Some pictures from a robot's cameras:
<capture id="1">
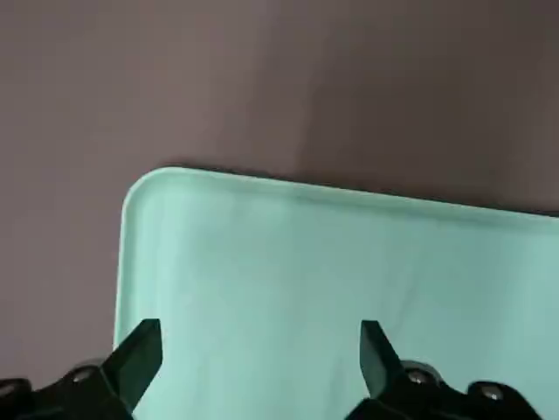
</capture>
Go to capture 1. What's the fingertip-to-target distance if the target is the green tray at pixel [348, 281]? Approx. 94 millimetres
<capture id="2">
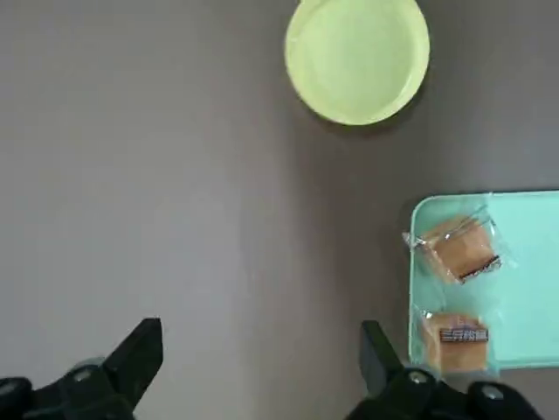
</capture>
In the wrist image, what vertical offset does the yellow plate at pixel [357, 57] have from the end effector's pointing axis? 219 millimetres up
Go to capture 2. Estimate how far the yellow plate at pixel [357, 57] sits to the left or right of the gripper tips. 104 millimetres to the right
